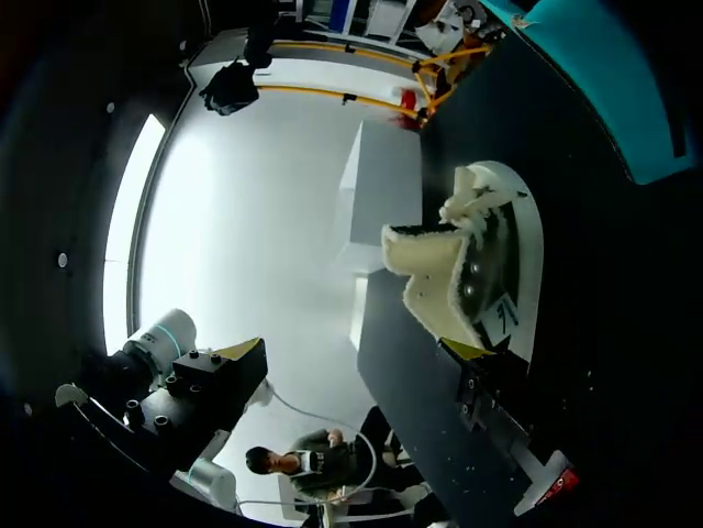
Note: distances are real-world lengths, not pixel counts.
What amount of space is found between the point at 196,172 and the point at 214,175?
0.675ft

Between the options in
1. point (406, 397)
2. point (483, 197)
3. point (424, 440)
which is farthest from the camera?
point (406, 397)

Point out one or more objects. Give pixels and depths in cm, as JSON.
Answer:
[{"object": "white tag", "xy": [501, 319], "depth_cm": 15.5}, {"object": "shoe", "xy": [472, 264], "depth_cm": 16.0}]

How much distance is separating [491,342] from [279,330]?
1.626 meters

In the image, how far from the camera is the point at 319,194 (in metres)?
1.672

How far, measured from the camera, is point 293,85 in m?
1.828

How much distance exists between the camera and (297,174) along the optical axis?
1.647 m

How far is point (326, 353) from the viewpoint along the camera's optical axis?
5.344 ft

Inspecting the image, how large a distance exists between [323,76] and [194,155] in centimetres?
139.9

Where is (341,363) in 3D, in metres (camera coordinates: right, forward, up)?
(-0.098, 1.645, -0.770)

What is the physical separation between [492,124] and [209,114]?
2.330 m

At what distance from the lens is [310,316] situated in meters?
1.623

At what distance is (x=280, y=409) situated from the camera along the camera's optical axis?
1525 millimetres

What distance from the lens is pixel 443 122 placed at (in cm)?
37.0

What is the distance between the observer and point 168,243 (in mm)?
1450

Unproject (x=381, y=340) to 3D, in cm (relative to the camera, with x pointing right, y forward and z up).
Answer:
(7.3, 58.4, -20.6)

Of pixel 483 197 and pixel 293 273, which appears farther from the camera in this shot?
pixel 293 273

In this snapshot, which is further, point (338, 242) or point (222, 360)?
point (338, 242)
